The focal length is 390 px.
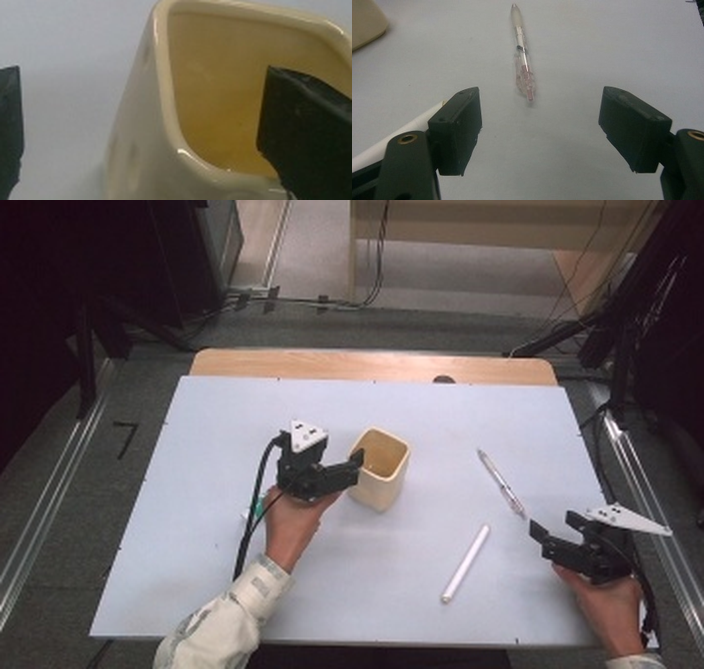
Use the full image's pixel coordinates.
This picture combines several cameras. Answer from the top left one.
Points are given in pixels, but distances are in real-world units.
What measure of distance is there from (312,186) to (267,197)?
13 mm

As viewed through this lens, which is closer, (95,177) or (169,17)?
(169,17)

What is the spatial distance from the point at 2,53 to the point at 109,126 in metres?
0.088

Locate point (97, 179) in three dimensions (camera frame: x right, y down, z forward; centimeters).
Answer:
(-4.3, 4.3, 21.1)

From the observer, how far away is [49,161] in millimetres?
208

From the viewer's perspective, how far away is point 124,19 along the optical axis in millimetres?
306

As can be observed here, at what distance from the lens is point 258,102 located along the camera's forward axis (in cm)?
19.0

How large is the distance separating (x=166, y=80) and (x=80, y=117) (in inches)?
5.09

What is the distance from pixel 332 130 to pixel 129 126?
7.5cm

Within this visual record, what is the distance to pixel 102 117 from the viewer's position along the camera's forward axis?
239mm

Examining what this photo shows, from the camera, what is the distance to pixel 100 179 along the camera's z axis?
8.33 inches

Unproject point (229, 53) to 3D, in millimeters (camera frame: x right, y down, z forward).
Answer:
(21, -19, 171)

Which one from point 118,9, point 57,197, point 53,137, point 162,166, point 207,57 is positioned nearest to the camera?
point 162,166

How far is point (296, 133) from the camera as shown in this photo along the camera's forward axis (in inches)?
3.78

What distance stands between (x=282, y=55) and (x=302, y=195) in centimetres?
9.1

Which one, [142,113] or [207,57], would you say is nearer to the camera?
[142,113]

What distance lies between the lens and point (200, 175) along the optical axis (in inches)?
4.03

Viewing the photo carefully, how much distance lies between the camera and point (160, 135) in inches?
4.37

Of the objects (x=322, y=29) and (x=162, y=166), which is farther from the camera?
(x=322, y=29)

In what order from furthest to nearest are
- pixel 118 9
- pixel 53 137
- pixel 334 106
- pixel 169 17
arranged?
pixel 118 9, pixel 53 137, pixel 169 17, pixel 334 106

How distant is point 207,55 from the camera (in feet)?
0.556

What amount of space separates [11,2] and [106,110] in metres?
0.119

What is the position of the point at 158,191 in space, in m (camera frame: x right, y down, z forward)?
(-0.006, 0.027, 0.118)
